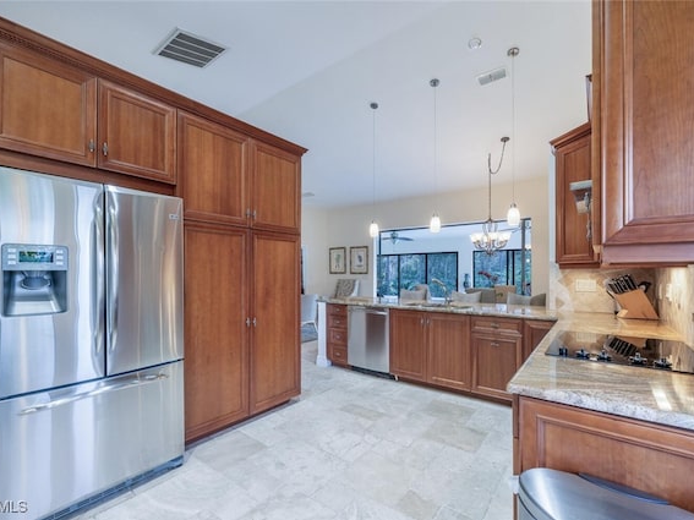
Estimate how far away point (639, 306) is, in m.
2.688
